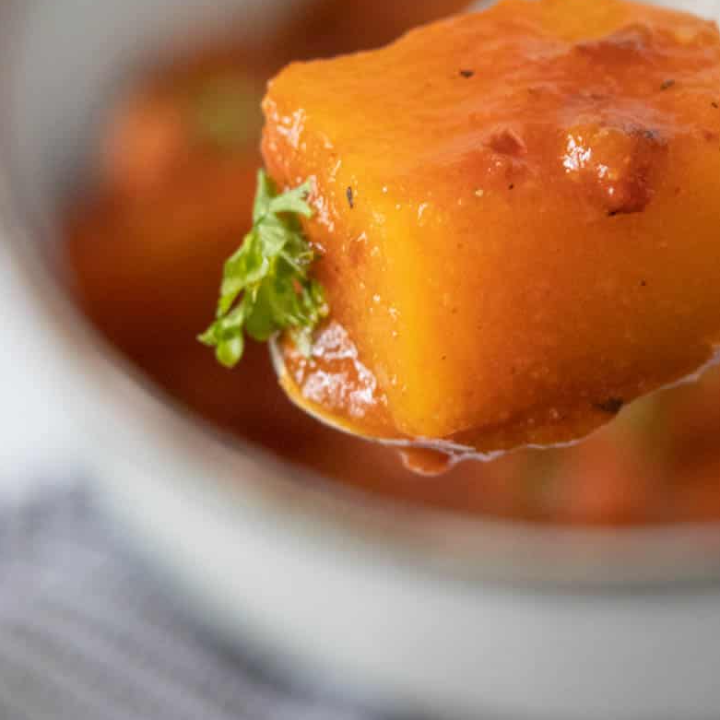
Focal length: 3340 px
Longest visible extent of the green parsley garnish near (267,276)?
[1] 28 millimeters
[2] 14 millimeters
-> [2] 14 millimeters
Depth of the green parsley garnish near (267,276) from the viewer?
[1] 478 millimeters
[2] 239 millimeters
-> [2] 239 millimeters
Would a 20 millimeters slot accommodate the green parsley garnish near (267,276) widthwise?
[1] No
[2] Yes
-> [2] Yes
